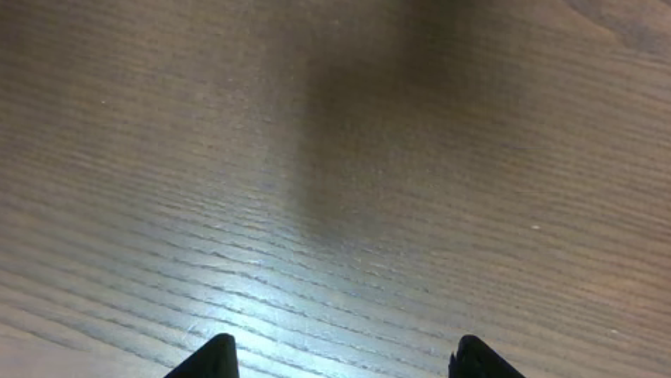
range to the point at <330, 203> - 0.191 m
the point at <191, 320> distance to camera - 0.191 m
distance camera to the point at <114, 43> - 0.187 m
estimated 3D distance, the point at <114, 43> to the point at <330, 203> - 0.109 m
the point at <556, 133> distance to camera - 0.191 m
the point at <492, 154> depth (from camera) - 0.191 m
